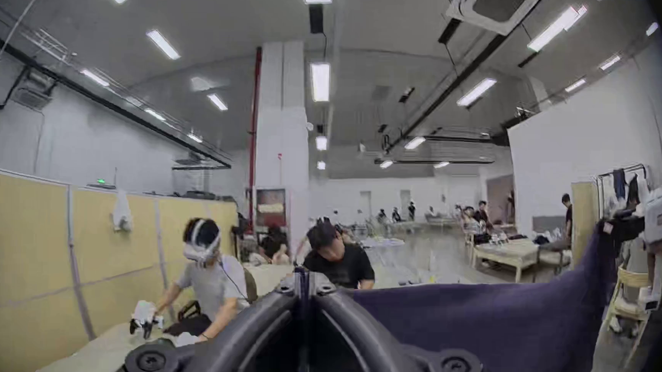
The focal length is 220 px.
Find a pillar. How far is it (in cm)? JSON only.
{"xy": [283, 145], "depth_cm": 432.3}
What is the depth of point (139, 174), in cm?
779.2
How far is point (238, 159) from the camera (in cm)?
1039.6
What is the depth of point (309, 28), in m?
4.169
